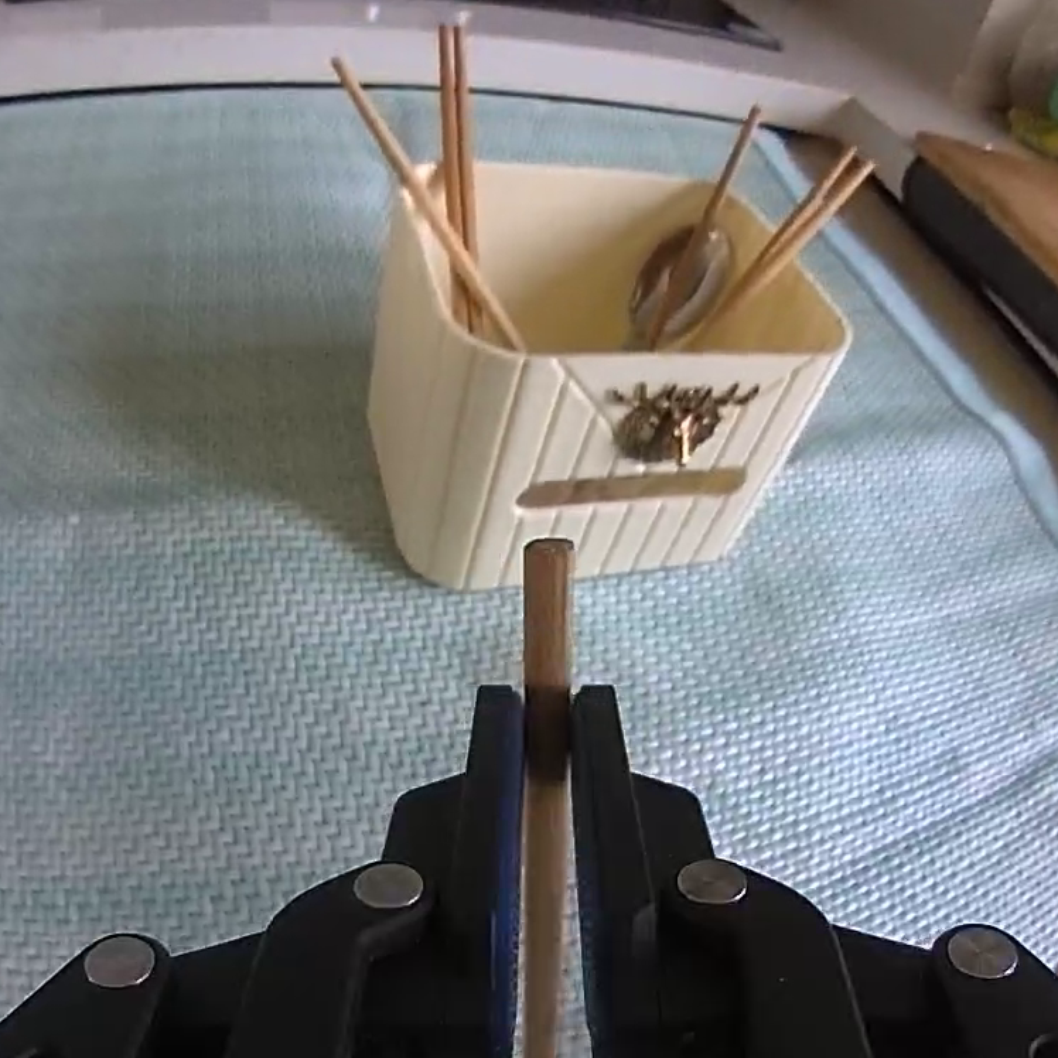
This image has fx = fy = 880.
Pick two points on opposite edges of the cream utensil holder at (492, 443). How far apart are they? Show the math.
Real size: about 17.7 cm
Opposite edges: (605, 573), (613, 170)
Size in the image = sqrt((613 - 605)^2 + (573 - 170)^2) = 403 px
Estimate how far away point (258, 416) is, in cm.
39.7
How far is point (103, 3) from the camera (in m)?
0.57
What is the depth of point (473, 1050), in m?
0.06
